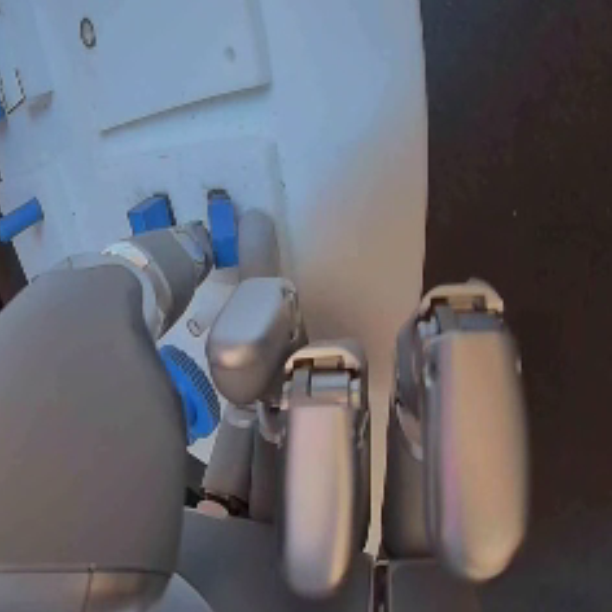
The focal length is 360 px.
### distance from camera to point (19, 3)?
5.0 in

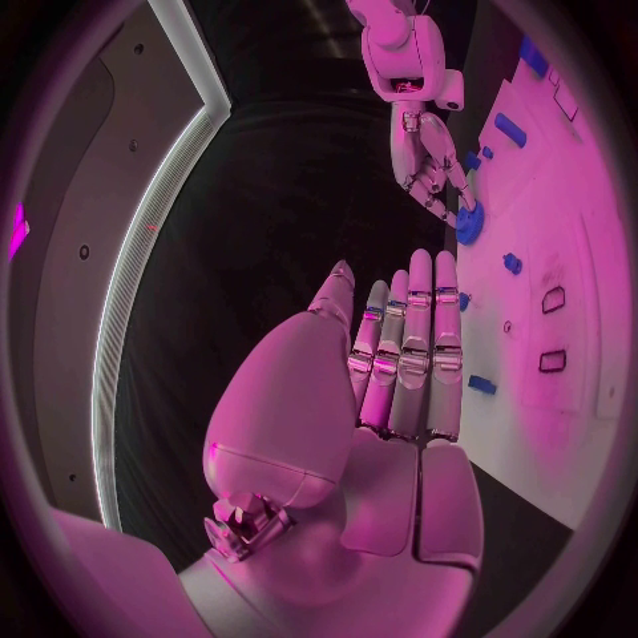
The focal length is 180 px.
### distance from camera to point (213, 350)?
24.4 in

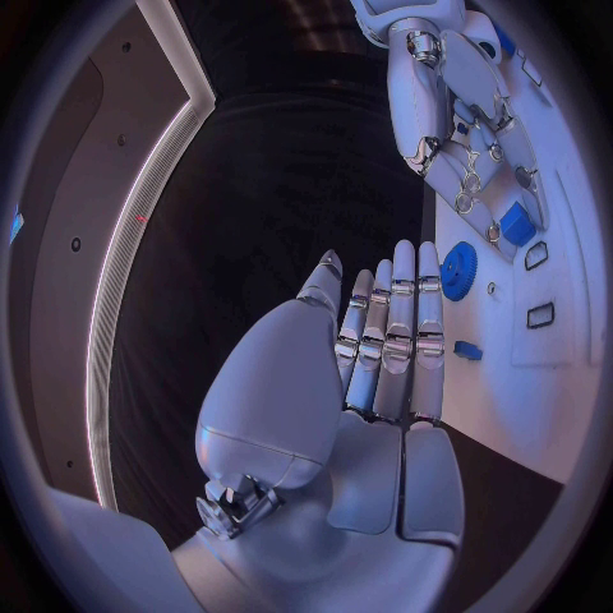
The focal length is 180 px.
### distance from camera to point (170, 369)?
23.6 in

